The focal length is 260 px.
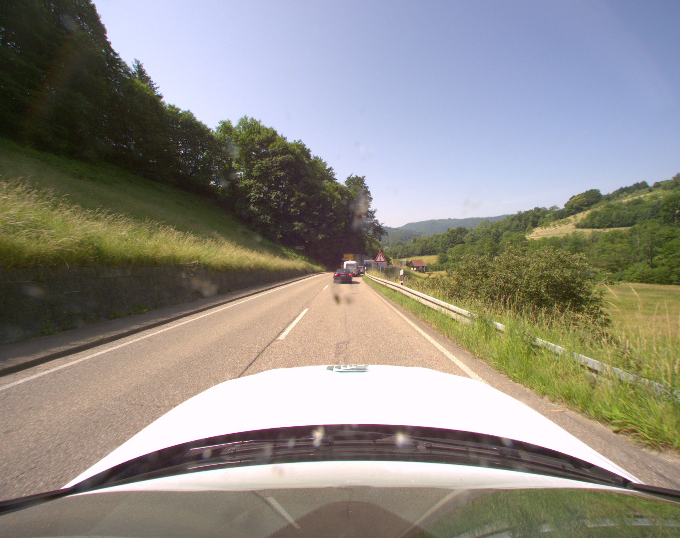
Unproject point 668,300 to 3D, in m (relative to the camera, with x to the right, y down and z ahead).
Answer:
(52.51, 4.95, 40.56)

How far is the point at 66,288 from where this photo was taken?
6541mm

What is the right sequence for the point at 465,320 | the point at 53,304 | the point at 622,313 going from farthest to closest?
1. the point at 622,313
2. the point at 53,304
3. the point at 465,320

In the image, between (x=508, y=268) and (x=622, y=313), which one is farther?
(x=622, y=313)

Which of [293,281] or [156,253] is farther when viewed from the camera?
[293,281]

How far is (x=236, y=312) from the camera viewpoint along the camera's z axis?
891 cm

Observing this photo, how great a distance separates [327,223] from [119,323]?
52.4 meters

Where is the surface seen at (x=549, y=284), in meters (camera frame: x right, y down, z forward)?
(8.58, 0.64, 10.44)

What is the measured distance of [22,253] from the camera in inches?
229

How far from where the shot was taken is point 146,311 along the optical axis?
8.54 m

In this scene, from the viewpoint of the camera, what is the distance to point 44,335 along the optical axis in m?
5.82

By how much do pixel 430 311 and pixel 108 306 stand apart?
9.04 metres

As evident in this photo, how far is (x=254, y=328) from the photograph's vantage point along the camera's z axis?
662cm

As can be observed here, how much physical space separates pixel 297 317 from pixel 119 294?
5.44 m

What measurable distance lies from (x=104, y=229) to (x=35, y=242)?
90.6 inches

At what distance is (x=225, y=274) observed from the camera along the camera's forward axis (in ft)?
49.4

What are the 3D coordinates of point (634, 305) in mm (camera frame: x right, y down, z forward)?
(47470, 5684, 40960)

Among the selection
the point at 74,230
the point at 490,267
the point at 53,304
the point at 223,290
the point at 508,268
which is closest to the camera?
the point at 53,304

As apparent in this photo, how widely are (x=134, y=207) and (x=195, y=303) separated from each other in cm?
2082

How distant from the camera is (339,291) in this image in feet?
53.1

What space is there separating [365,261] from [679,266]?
272 feet

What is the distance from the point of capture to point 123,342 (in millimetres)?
5590

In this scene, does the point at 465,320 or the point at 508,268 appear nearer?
the point at 465,320
